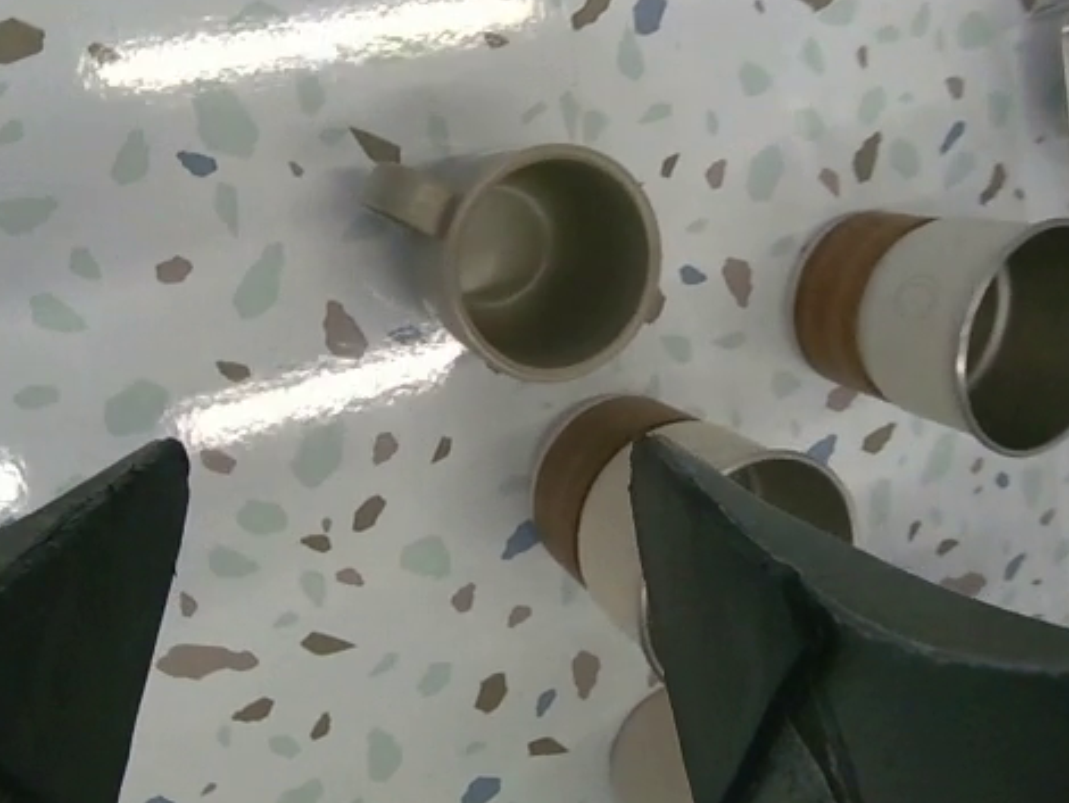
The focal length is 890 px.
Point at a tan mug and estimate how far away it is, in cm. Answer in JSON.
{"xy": [578, 476], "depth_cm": 28.5}
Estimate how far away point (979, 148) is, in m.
0.369
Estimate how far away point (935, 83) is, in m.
0.353
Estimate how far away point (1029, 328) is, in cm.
31.9
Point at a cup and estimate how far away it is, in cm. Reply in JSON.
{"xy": [540, 237], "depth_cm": 28.9}
